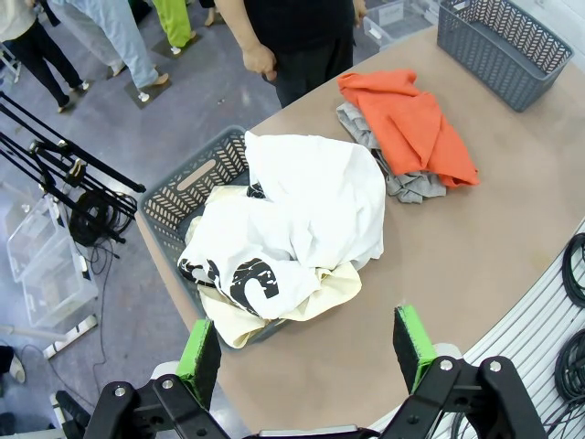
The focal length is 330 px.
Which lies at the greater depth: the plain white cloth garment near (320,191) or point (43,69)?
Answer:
Point (43,69), I'd say.
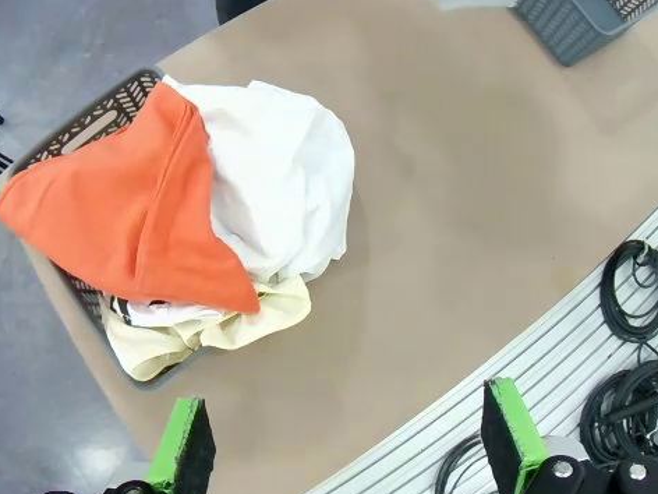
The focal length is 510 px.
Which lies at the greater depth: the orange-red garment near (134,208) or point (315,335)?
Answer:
Point (315,335), I'd say.
